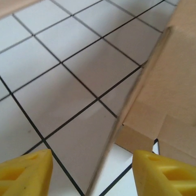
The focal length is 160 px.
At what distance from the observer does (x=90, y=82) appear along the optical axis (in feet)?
0.879

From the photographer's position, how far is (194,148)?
21.3 centimetres

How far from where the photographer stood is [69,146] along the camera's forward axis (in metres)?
0.215

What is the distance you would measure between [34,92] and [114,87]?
0.428 feet

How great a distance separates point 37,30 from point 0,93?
0.519 feet

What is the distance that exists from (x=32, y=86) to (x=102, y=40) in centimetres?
16.0

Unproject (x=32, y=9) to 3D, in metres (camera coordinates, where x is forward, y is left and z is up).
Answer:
(0.371, 0.155, 0.208)

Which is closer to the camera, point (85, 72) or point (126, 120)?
point (126, 120)

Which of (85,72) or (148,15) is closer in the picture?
(85,72)

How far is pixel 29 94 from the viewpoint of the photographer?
0.255 meters

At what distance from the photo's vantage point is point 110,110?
9.55 inches

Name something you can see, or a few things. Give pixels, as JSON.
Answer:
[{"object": "box", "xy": [188, 73]}]

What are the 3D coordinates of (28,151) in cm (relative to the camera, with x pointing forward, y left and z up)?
(21.0, 9.3, -7.2)

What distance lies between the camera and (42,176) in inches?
2.98

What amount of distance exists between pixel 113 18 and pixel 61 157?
0.303 m

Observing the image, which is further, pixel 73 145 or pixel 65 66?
pixel 65 66

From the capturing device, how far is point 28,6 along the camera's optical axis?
378 millimetres

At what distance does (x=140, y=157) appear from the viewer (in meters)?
0.082
